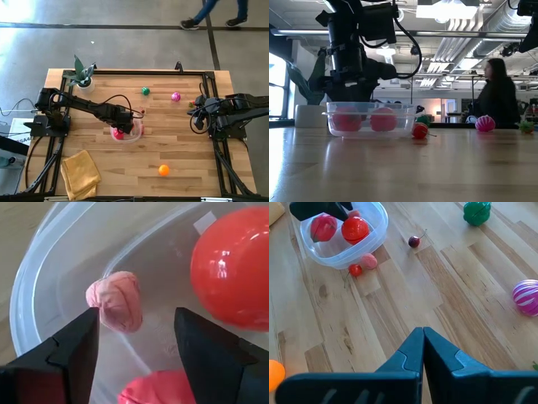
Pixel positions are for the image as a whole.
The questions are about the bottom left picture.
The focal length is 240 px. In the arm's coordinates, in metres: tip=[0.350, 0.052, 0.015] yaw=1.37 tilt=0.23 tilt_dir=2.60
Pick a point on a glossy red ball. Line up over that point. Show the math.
Glossy red ball: at (261, 267)
Spot straight below the gripper: (140, 317)
Error right in the picture ≈ 0.045 m
Error up in the picture ≈ 0.025 m
Picture right, in the arm's axes = (cos(yaw), sin(yaw)) = (cos(1.37), sin(1.37)) = (0.199, 0.980)
Picture up, in the arm's axes = (-sin(yaw), cos(yaw)) = (-0.980, 0.199)
Move = error right · picture right + error up · picture up = 0.045 · (0.199, 0.980) + 0.025 · (-0.980, 0.199) = (-0.016, 0.049) m
Target = tip + move = (0.350, 0.052) + (-0.016, 0.049) = (0.334, 0.101) m
Distance to move = √((-0.016)² + 0.049²) = 0.052 m
Already lined up (within 0.02 m)? 0.052 ≥ 0.02, so no
